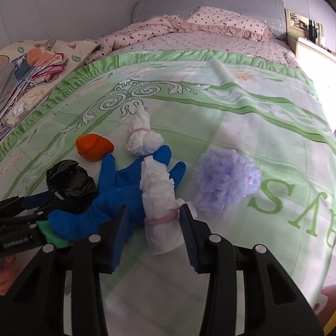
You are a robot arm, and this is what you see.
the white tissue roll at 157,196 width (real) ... 28 mm
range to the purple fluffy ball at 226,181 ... 109 mm
